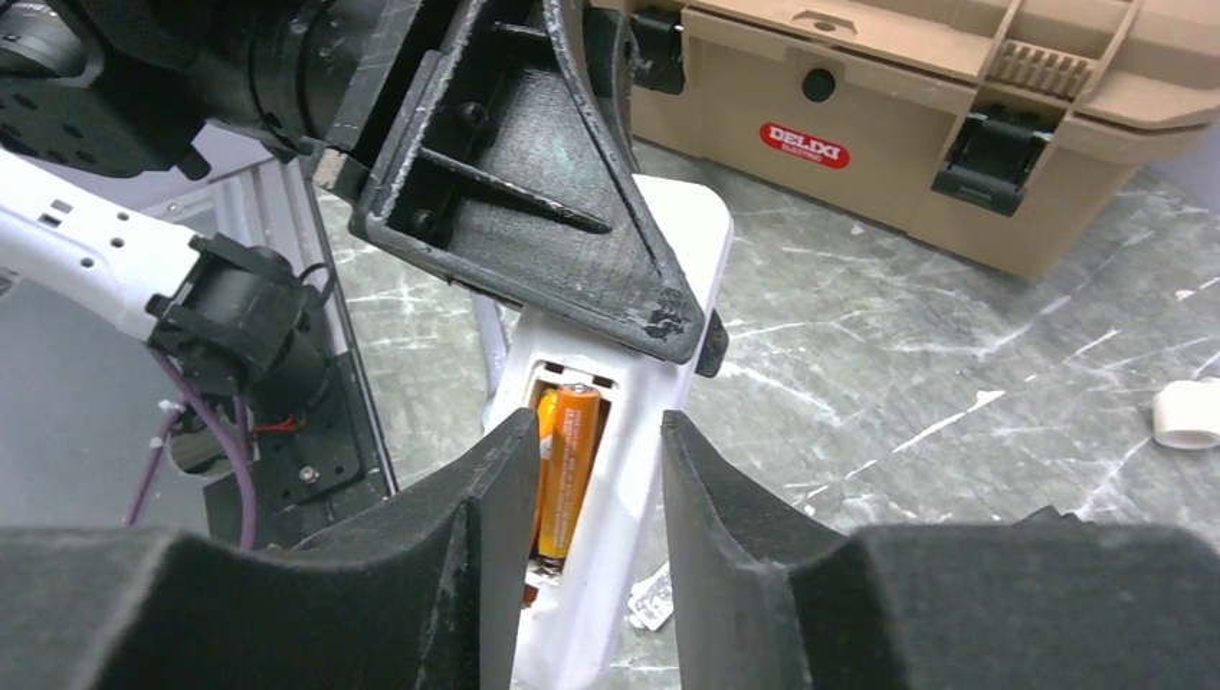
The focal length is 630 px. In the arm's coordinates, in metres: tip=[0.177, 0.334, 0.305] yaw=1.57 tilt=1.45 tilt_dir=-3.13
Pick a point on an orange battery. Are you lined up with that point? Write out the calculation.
Orange battery: pixel (577, 403)
Spot straight below the gripper: (597, 422)
Offset right in the image ≈ -0.004 m
Offset up in the image ≈ 0.004 m
Image right, in the arm's axes = (cos(yaw), sin(yaw)) = (cos(1.57), sin(1.57)) = (0.001, 1.000)
Image up, in the arm's axes = (-sin(yaw), cos(yaw)) = (-1.000, 0.001)
Move = offset right × image right + offset up × image up = -0.004 × (0.001, 1.000) + 0.004 × (-1.000, 0.001) = (-0.004, -0.004) m
Target = tip + move = (0.177, 0.334) + (-0.004, -0.004) = (0.173, 0.330) m
Length of the move = √((-0.004)² + (-0.004)²) = 0.006 m
Lined up (within 0.02 m)? 0.006 < 0.02, so yes
